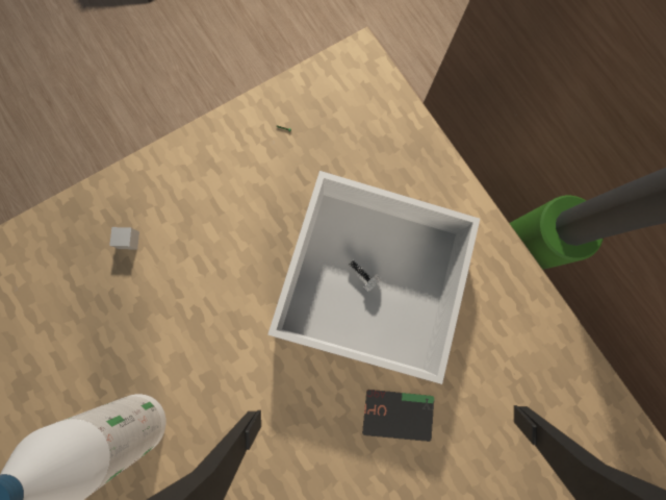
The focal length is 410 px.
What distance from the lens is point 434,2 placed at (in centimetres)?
165.4

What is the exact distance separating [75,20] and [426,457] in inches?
74.22

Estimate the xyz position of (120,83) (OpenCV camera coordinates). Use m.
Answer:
(-0.767, -0.603, 1.558)

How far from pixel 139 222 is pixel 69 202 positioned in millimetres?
91

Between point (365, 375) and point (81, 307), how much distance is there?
1.166 feet

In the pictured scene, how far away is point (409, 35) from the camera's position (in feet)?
5.330

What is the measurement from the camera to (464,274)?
0.469 m

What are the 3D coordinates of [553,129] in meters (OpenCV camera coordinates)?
(0.396, -0.215, 0.716)

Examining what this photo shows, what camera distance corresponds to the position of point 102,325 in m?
0.519

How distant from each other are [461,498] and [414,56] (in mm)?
1550

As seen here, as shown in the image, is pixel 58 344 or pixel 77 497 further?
pixel 58 344

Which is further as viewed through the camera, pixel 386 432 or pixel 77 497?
pixel 386 432

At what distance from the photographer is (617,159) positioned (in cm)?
62.9

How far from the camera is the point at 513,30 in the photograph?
674mm

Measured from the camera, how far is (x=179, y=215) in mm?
545

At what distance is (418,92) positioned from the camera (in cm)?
158.3
